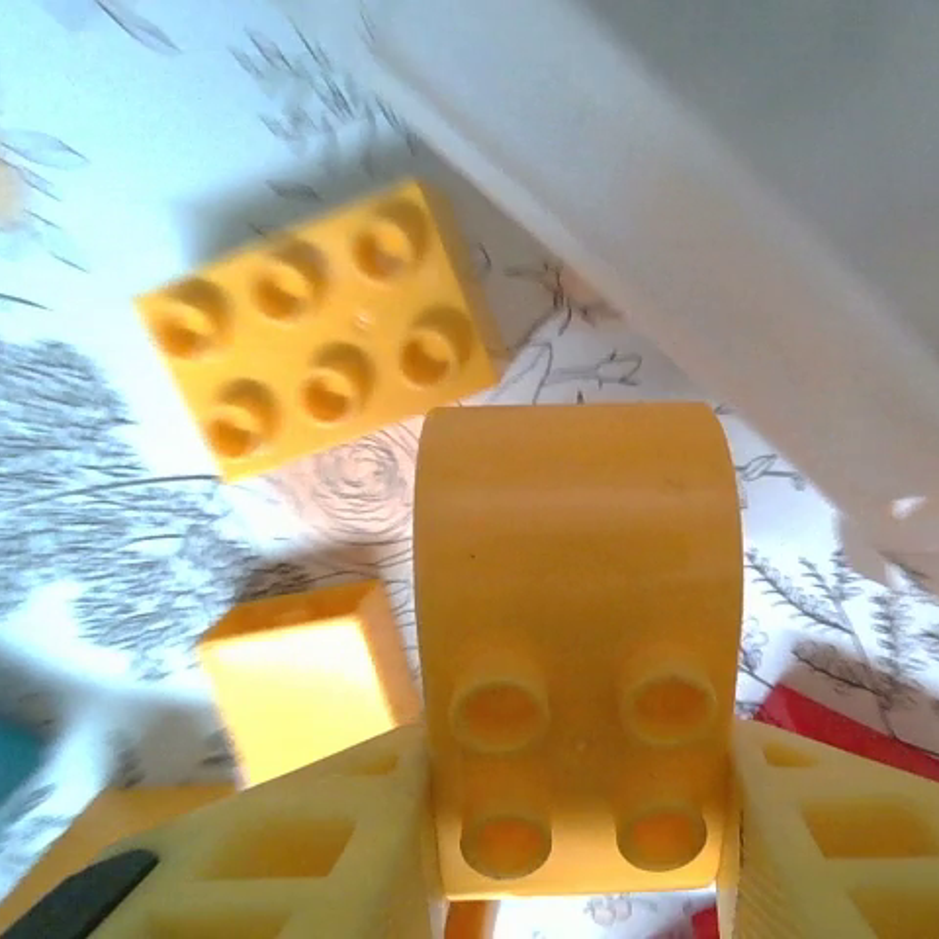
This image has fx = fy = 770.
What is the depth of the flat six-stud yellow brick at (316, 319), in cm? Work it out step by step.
True span: about 3.2 cm
Edges: (281, 231), (364, 435)
Span in the image = sqrt((364 - 281)^2 + (435 - 231)^2) = 220 px
Depth = focal length * true span / span in the image = 770 * 3.2 / 220 = 11.2 cm
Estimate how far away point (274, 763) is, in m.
0.141
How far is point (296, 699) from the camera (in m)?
0.136
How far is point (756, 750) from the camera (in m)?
0.082
